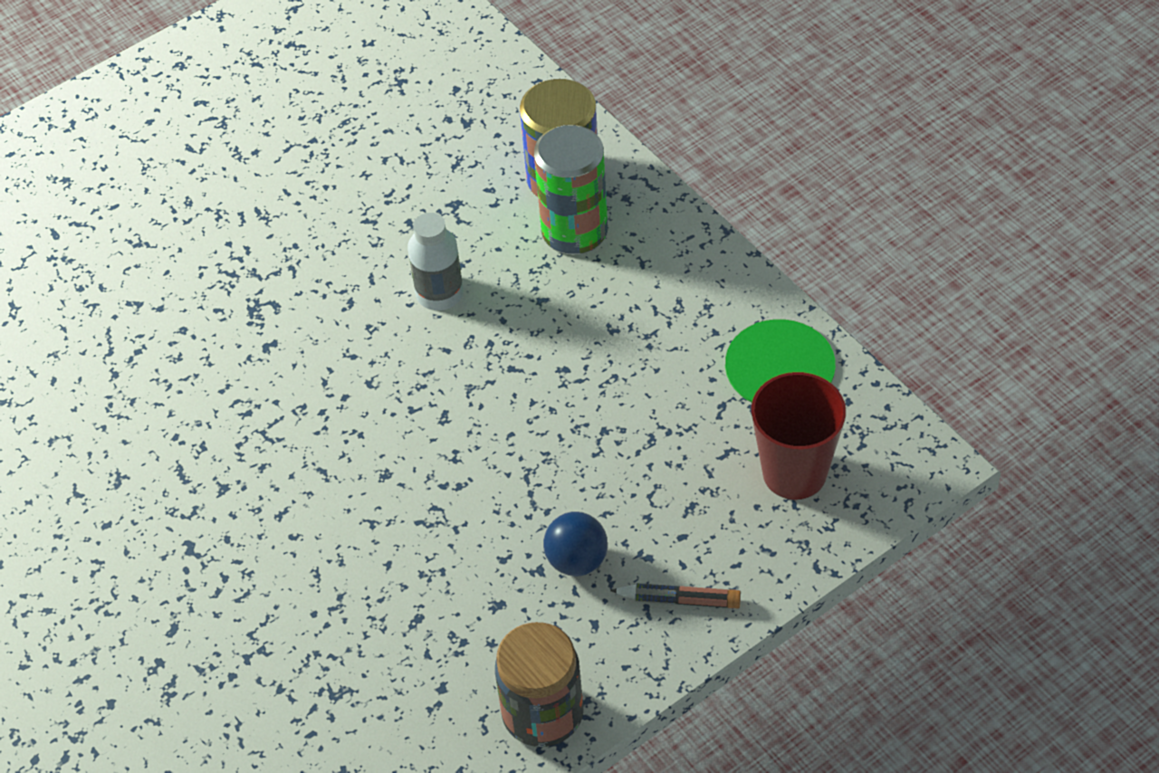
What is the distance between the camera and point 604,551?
1.89 metres

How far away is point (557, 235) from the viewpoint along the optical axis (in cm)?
211.2

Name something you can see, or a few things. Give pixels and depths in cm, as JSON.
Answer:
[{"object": "ball", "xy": [575, 543], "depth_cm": 187.6}, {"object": "cup", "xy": [797, 423], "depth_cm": 196.0}]

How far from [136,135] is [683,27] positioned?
56.31 inches

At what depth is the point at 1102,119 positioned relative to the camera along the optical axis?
3.34 metres

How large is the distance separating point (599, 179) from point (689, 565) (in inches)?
15.36

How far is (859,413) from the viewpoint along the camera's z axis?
200.8 centimetres

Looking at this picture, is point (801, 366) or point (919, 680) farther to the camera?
point (919, 680)

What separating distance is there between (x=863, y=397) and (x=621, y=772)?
34.77 inches

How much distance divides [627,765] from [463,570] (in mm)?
885

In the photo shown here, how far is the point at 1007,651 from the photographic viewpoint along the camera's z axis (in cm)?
280.9

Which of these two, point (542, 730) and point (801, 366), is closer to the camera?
point (542, 730)

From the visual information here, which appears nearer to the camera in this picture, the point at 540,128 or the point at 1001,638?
the point at 540,128

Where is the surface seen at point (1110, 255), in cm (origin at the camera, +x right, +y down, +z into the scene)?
(77.7, -19.1, 318.6)

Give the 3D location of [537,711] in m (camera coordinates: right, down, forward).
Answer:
(-0.034, 0.264, 1.764)

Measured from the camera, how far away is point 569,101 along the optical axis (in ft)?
6.91

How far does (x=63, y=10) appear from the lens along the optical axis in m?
3.59

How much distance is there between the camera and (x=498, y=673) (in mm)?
1771
